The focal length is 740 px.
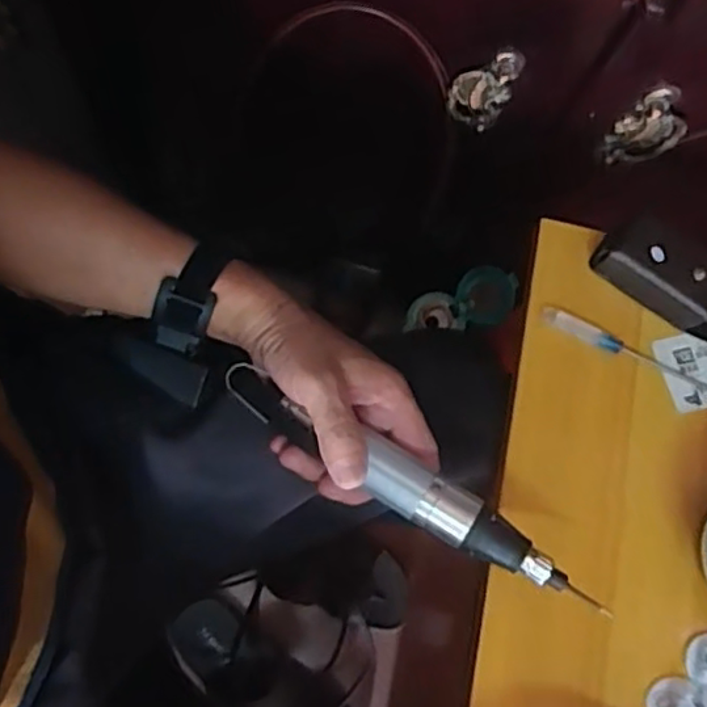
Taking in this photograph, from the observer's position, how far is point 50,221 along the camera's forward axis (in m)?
0.42

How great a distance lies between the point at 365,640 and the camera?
892mm

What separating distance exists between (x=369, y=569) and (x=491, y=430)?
453 millimetres

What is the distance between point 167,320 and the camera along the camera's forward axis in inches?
18.17

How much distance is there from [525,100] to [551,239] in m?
0.10

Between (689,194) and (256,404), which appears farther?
(689,194)

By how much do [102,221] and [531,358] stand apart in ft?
0.95

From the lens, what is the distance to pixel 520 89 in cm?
51.9

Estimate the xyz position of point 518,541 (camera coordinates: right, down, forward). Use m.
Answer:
(0.087, 0.101, 0.433)

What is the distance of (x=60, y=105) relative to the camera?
1.870ft

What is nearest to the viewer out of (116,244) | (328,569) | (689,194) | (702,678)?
(116,244)

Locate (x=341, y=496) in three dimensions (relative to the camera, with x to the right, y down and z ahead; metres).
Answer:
(-0.009, 0.085, 0.461)

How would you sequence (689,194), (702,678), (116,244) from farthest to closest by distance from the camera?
(689,194) > (702,678) > (116,244)

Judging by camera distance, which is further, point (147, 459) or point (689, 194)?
point (689, 194)

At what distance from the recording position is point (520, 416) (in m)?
0.51

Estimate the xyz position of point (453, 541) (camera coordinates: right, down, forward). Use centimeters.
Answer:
(5.2, 10.2, 43.2)

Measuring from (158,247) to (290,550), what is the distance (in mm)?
566

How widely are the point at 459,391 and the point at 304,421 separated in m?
0.13

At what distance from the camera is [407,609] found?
933 mm

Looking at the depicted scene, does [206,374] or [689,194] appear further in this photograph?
[689,194]

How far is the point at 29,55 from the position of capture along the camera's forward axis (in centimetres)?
50.0

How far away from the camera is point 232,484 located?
51.5 cm

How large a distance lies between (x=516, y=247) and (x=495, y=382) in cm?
26.8
